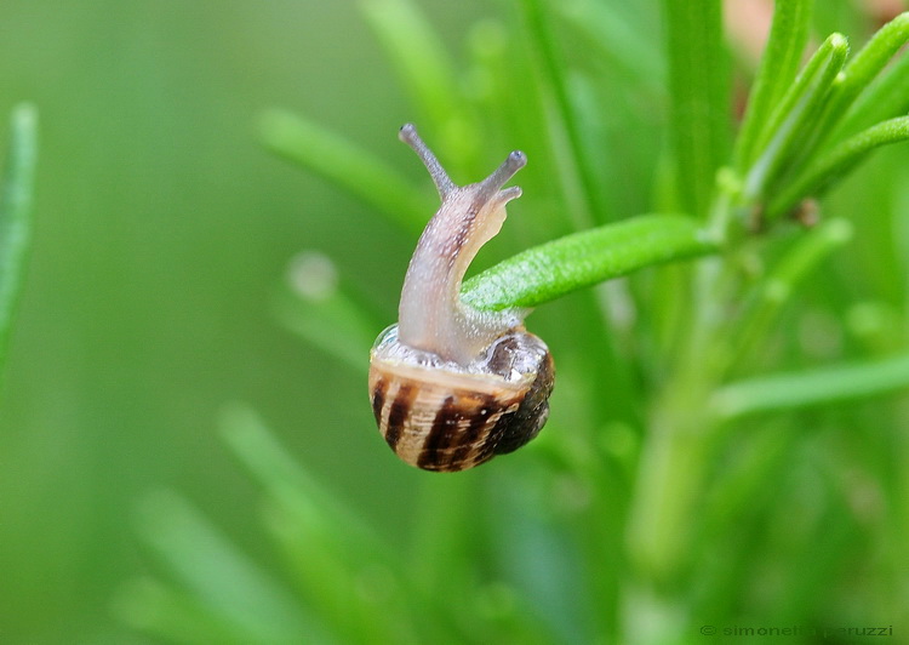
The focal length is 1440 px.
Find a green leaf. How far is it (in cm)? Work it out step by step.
Position in the image: (587, 261)
Endpoints: (463, 295), (701, 229)
Size in pixels = √((701 − 463)² + (295 − 229)²) = 247 px
Actual size ≈ 1.4 cm
Depth = focal length × actual size ÷ size in pixels = 1440 × 1.4 ÷ 247 = 8.2 cm
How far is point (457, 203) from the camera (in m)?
0.10
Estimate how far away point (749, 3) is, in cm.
11.4
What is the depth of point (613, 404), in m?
0.10
